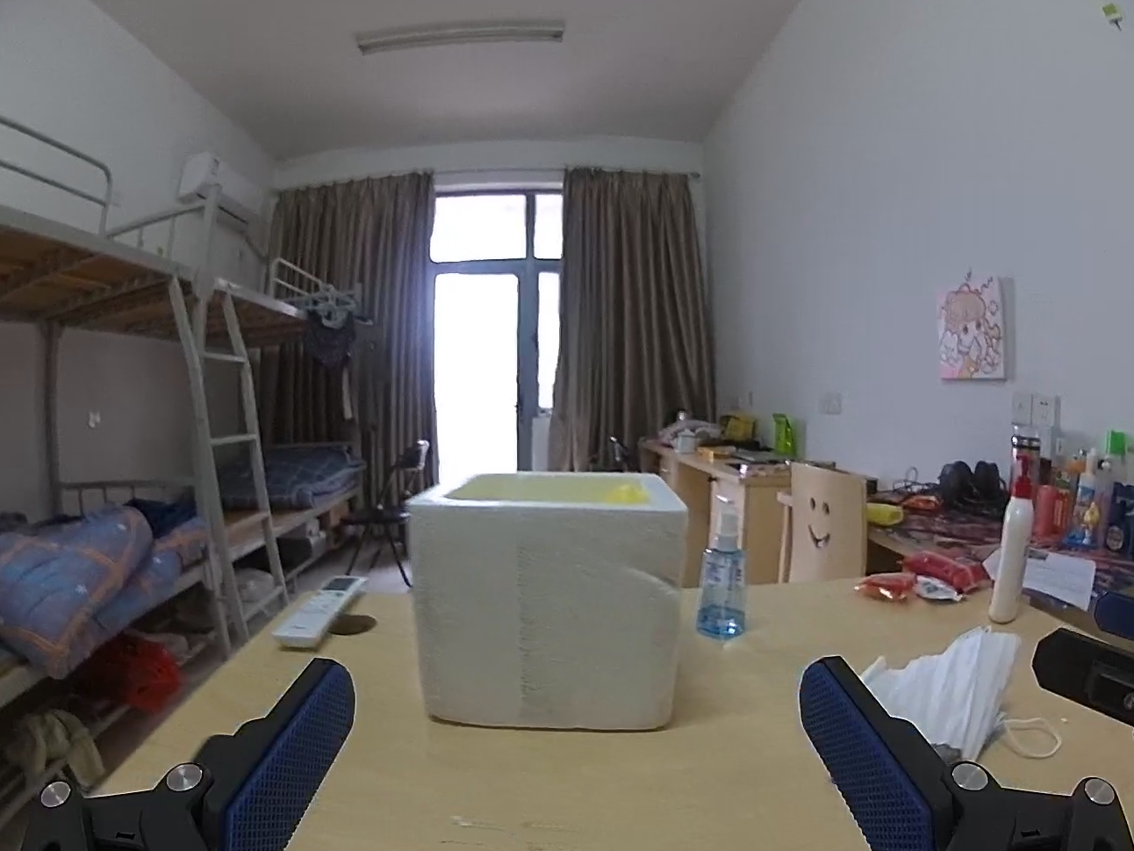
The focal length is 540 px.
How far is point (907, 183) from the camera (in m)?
1.379
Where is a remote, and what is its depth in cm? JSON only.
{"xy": [305, 627], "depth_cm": 46.7}
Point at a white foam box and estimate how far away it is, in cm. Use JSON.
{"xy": [544, 580], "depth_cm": 33.3}
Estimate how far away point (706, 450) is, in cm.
260.2
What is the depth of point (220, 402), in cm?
306.8
